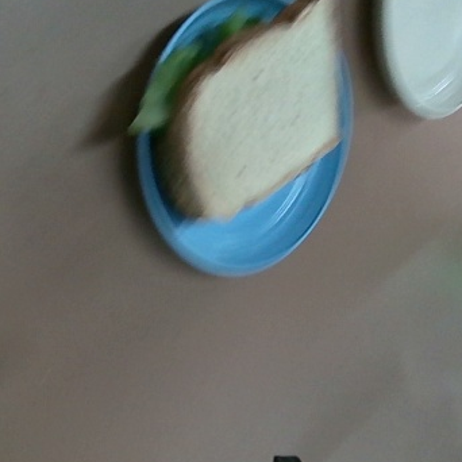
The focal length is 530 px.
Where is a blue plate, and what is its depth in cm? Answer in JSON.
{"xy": [245, 245], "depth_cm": 42.2}
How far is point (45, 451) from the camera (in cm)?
37.7
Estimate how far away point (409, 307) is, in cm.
61.1
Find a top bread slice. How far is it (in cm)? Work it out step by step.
Pixel: (255, 110)
Endpoints: (161, 175), (337, 58)
Size in the image = √((337 - 161)² + (175 - 58)²) = 211 px
Real size ≈ 14.6 cm
Distance from the camera = focal length × real size / size in the image = 530 × 14.6 / 211 = 36.7 cm
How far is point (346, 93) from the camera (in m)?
0.425
